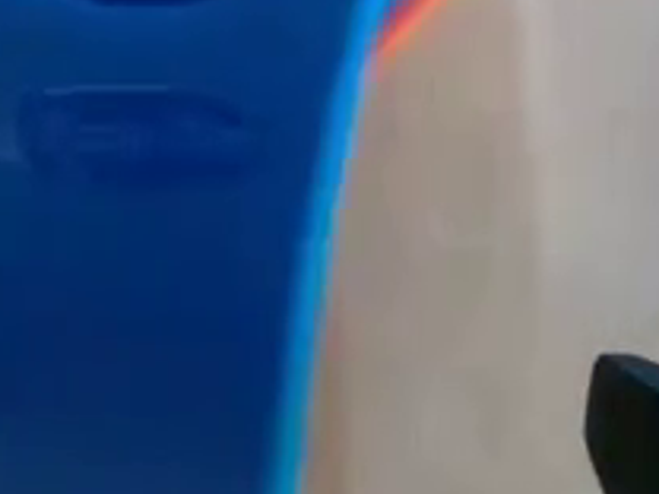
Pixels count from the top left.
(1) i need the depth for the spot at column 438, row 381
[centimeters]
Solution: 17.9 centimeters
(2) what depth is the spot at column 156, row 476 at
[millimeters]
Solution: 109 millimeters
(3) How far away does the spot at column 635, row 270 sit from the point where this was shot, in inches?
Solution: 7.2 inches
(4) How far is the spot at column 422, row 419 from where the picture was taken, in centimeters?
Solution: 17.9 centimeters
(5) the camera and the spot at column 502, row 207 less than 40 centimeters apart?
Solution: Yes
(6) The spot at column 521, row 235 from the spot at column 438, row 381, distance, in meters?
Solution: 0.028 meters
